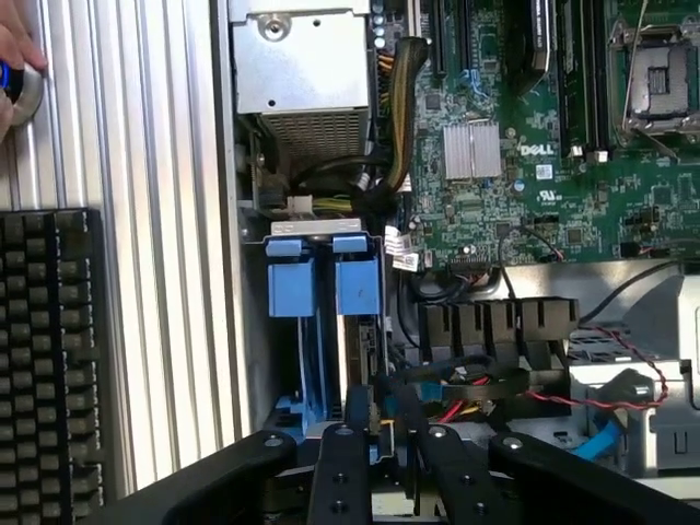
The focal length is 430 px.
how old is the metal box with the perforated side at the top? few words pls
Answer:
Can't tell from a photo
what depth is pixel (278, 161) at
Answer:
about 24.9 cm
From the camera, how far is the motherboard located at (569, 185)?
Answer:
about 34.9 cm
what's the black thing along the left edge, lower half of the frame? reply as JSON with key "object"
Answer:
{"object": "keyboard"}
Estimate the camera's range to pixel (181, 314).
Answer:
about 37.9 cm
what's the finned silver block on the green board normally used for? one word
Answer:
Cooling
